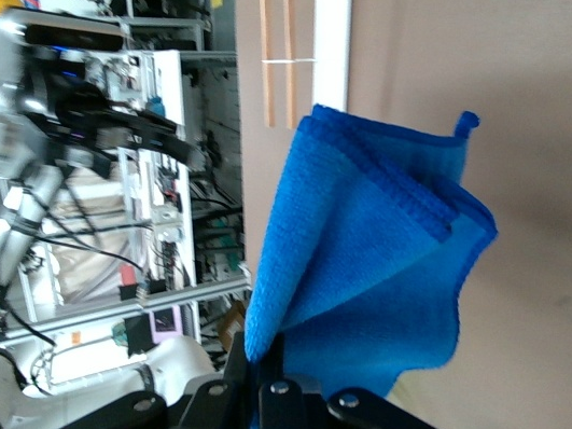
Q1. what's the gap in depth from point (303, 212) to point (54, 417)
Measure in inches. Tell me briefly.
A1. Just about 16.5 inches.

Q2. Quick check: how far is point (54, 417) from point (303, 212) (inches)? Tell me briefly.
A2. About 23.3 inches apart.

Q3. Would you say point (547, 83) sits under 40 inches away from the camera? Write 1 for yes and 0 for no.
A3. 1

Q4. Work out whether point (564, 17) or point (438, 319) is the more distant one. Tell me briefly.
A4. Looks like point (564, 17).

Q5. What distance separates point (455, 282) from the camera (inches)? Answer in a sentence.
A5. It's about 6.8 inches away.

